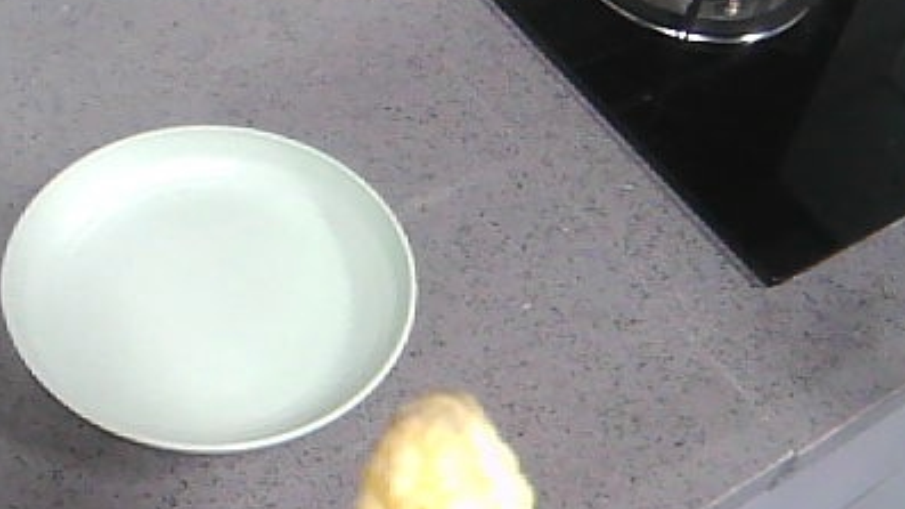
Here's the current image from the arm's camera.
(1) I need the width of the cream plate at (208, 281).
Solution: about 19.4 centimeters
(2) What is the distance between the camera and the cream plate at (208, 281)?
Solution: about 56.8 centimeters
